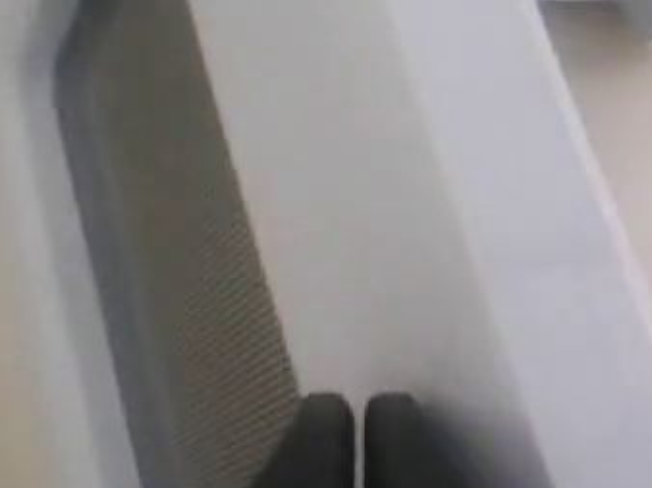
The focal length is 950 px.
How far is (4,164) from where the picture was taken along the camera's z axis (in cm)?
33.1

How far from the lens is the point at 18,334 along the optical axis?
1.180 ft

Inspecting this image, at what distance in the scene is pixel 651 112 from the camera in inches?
21.85

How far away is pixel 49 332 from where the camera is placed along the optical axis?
1.008ft

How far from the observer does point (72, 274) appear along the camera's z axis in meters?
0.306

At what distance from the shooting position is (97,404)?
29.9 centimetres

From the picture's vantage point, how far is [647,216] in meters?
0.521

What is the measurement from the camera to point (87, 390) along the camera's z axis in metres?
0.300
